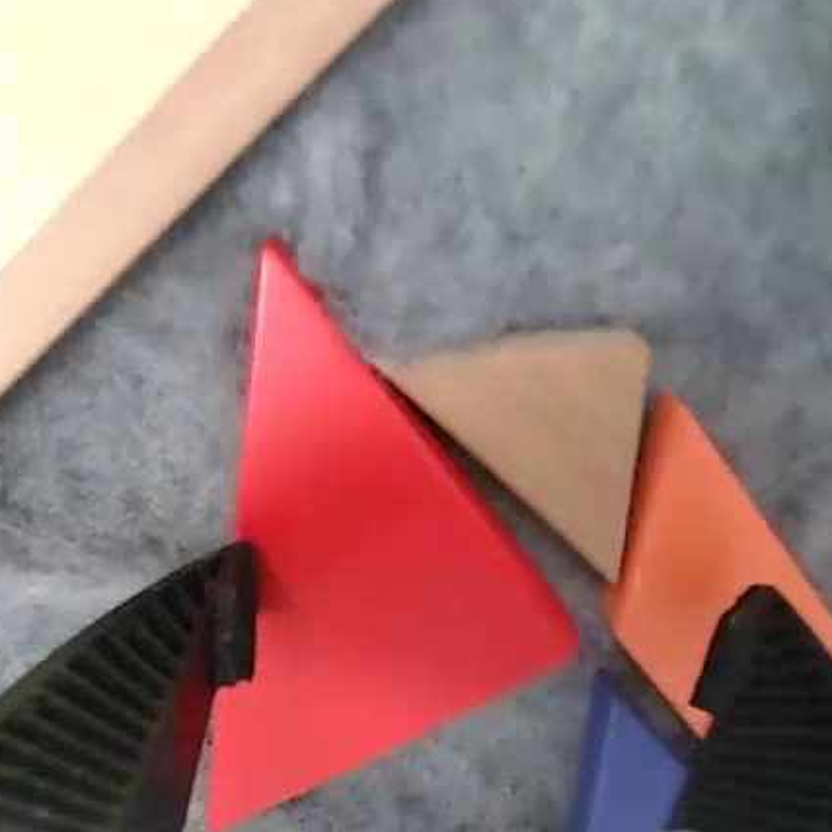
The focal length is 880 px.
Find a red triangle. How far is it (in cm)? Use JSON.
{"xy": [404, 610], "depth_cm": 12.1}
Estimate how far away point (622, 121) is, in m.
0.103
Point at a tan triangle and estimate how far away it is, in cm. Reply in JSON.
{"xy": [546, 406], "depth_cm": 11.2}
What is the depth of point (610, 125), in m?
0.103
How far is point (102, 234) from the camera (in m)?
0.100
